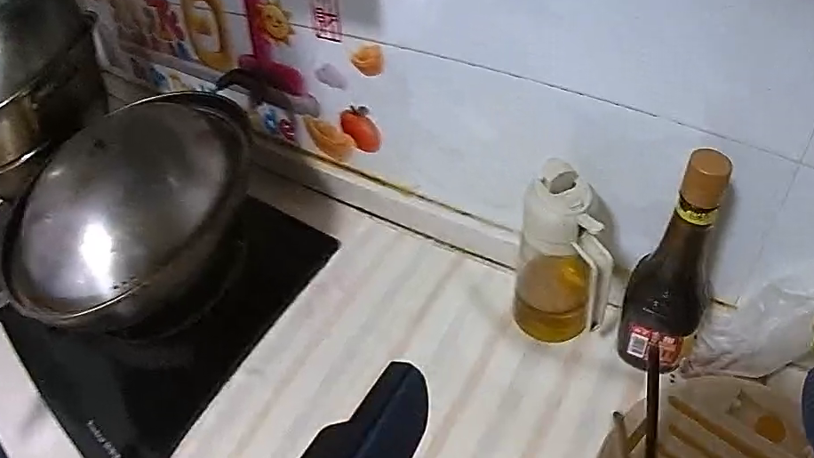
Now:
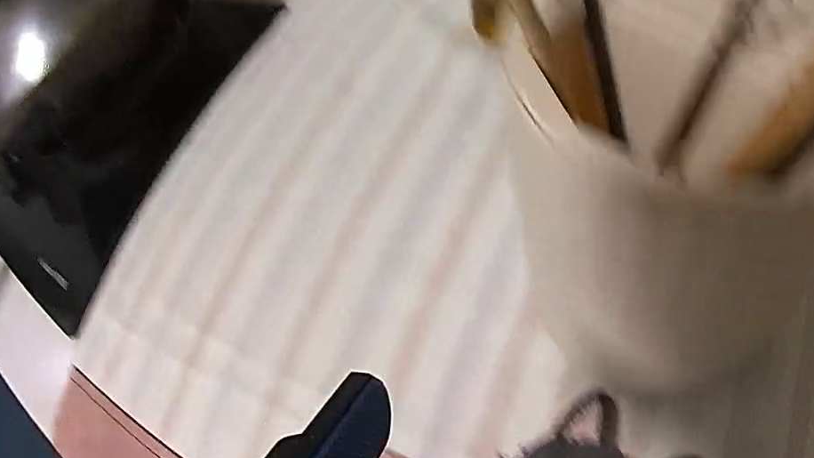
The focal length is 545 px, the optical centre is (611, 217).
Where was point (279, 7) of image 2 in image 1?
[333, 244]
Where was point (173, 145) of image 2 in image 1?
[231, 362]
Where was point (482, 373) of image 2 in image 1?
out of view
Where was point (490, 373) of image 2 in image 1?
out of view
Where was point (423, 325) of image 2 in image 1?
out of view
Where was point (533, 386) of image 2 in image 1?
out of view
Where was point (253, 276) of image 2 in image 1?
out of view
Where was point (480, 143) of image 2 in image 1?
[519, 435]
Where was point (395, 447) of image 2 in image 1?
out of view
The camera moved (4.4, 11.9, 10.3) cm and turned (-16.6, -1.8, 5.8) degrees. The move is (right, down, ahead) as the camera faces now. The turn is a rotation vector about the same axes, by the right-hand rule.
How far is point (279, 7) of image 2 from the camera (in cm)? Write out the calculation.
Same point in image 1: (333, 244)
Lens distortion: too large to triangulate
Depth by eye ~ 48.0 cm
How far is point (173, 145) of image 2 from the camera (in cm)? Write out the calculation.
Same point in image 1: (231, 362)
Lens distortion: too large to triangulate
Depth by eye ~ 38.5 cm
